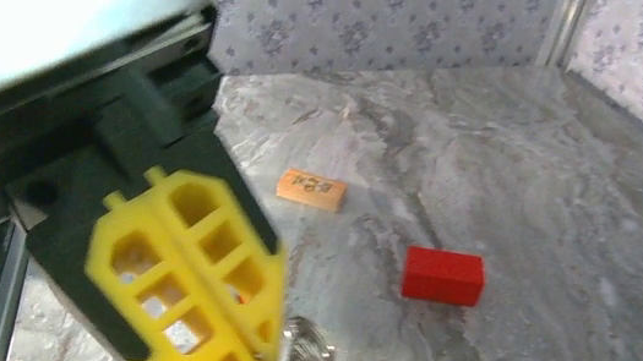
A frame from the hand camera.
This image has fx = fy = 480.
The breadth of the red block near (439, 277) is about four centimetres.
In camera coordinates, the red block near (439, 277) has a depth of thirty-six centimetres.
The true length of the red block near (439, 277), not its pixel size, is six centimetres.
